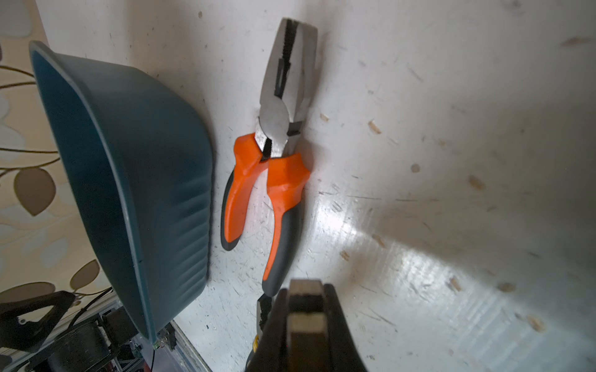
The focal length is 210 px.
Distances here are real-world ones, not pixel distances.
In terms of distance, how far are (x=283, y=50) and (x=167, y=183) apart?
0.343 feet

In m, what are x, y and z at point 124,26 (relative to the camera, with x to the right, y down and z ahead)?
(-0.155, -0.127, 0.182)

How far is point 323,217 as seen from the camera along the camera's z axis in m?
0.12

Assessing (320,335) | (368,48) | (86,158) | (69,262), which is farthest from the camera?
(69,262)

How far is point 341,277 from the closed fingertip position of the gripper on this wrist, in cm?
4.1

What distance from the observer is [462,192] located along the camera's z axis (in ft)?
0.27

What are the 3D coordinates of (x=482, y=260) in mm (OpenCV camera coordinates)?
(74, 30, 85)

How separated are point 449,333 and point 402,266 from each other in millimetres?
36

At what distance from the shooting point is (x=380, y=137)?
0.304ft

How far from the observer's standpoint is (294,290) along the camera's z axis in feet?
0.24

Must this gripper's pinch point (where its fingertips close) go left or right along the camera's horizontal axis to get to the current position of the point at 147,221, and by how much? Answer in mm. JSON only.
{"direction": "left", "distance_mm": 97}

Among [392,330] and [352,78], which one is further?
[392,330]

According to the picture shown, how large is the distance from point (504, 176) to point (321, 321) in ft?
0.26

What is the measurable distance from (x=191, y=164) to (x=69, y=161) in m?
0.18

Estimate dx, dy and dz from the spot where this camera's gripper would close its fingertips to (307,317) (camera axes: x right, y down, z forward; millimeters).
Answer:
(1, -10, -28)

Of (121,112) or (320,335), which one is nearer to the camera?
(320,335)

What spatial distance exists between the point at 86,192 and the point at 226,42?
248mm

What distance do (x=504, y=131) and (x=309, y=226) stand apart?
0.320 ft

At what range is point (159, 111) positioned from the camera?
0.13 meters

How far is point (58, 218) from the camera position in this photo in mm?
537

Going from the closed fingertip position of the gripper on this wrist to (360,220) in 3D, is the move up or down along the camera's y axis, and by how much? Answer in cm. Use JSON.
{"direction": "up", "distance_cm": 3.2}

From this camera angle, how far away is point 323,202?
120 mm

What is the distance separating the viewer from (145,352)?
1.453 feet

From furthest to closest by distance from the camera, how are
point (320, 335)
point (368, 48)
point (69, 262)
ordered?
point (69, 262)
point (368, 48)
point (320, 335)

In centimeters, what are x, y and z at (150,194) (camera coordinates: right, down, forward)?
(-9.0, 0.7, 12.4)

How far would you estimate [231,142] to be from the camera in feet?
0.49
